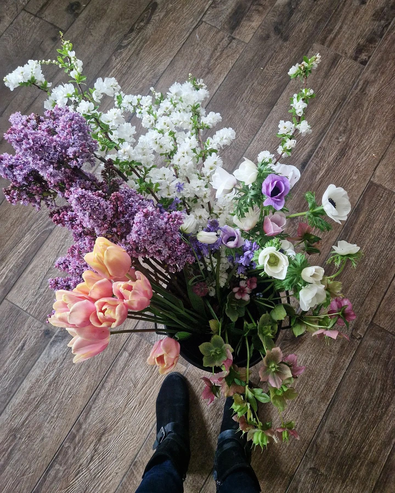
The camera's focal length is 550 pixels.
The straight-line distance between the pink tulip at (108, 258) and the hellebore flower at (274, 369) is 34 centimeters.
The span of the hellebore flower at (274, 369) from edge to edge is 6 centimeters.
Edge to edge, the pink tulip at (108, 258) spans 6 centimeters.
